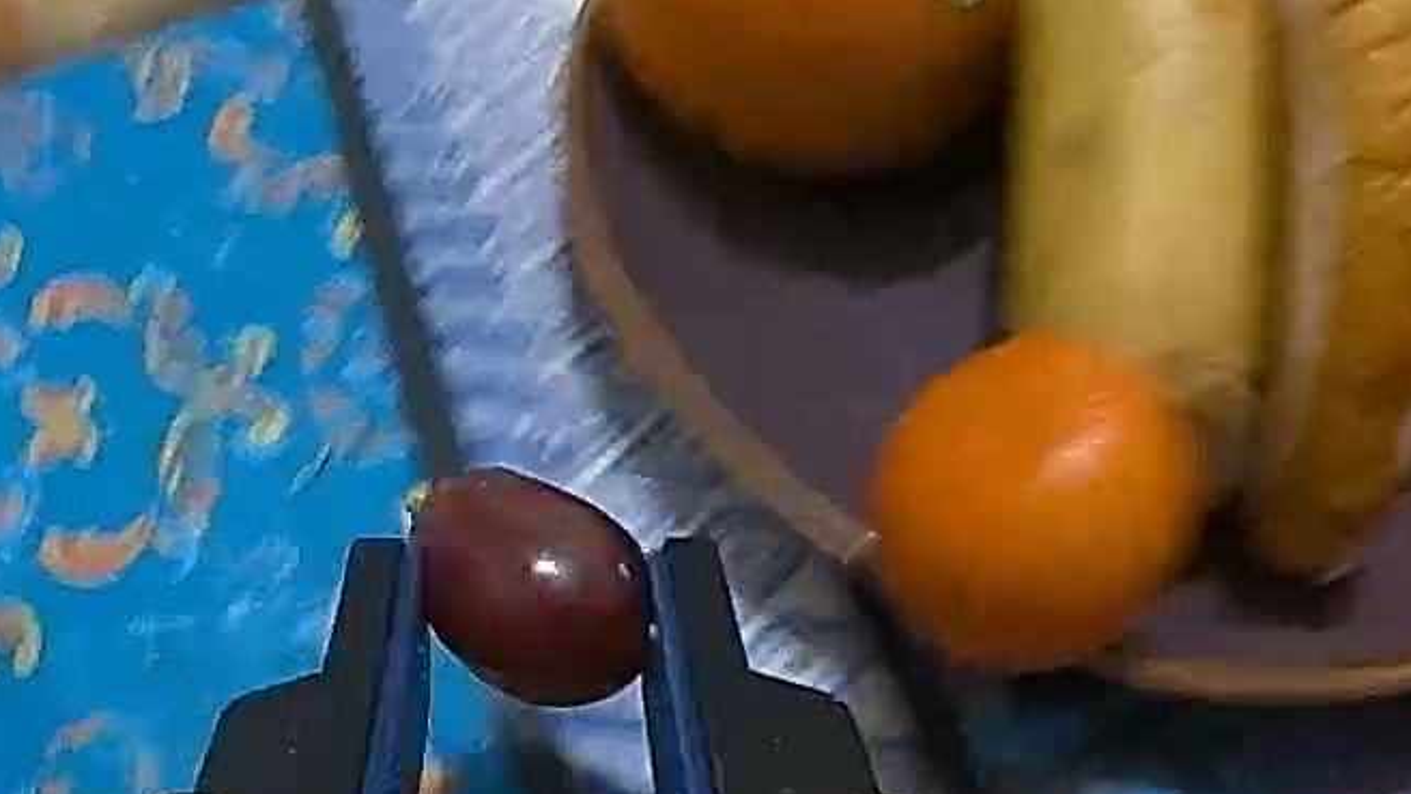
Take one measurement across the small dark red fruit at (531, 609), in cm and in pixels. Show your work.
Physical size ≈ 2.1 cm
Opposite edges: (531, 478), (531, 702)
Apparent size = 702 - 478 = 224 px
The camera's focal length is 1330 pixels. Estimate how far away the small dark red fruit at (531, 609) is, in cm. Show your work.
Distance = focal length × physical size / apparent size = 1330 × 2.1 / 224 = 12.5 cm
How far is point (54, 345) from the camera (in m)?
0.191
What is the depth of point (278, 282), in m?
0.200
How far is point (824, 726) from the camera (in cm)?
9.1
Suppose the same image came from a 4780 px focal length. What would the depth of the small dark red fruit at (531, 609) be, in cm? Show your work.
Distance = focal length × physical size / apparent size = 4780 × 2.1 / 224 = 44.8 cm
